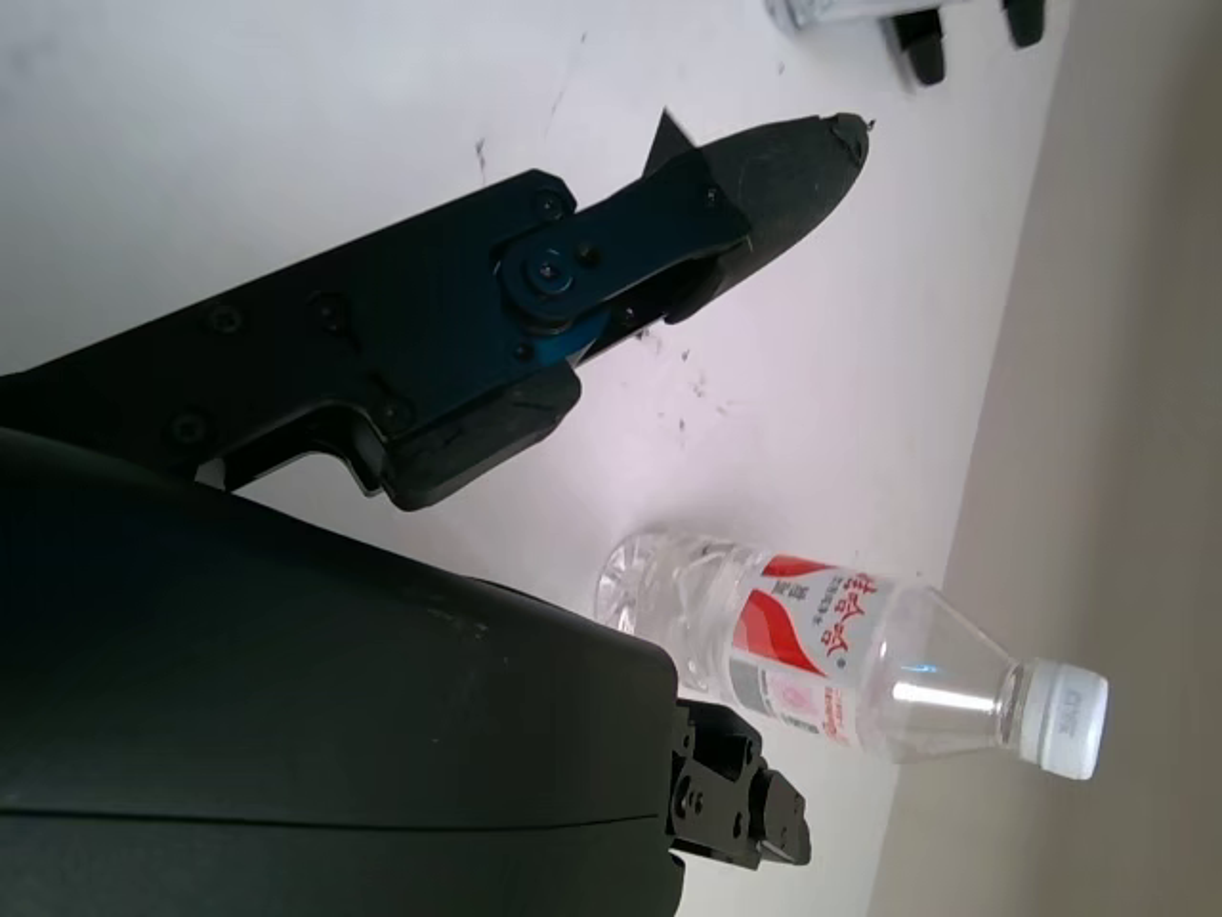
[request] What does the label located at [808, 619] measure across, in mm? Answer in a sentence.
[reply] To fit around the label located at [808, 619], the fingers should spread 43 mm.
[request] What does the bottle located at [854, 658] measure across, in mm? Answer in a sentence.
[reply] To fit around the bottle located at [854, 658], the fingers should spread 53 mm.
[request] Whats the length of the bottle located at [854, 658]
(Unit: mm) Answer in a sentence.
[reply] Along its longest axis, the bottle located at [854, 658] measures 170 mm.
